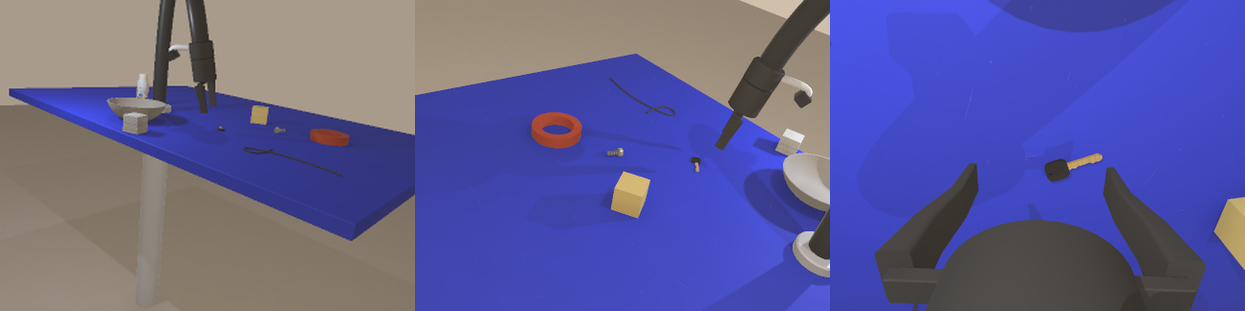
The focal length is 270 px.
Operator: Could you estimate how far the key @ (1063,167) is from the camera?
Robot: 0.236 meters
Operator: If you measured straight from the key @ (1063,167) to the spot at pixel (1025,156) with a ruler, what would you get?
Robot: 0.035 meters
Operator: Say the depth of the spot at pixel (1025,156).
Robot: 0.230 meters
Operator: Tell me the distance from the viewpoint to the spot at pixel (972,64).
Robot: 0.183 meters
Operator: What distance separates the spot at pixel (1199,304) from the camera?
Robot: 0.422 meters
Operator: Check whether the distance from the camera to the spot at pixel (1046,60) is below 0.37 meters. True or false?
Robot: True
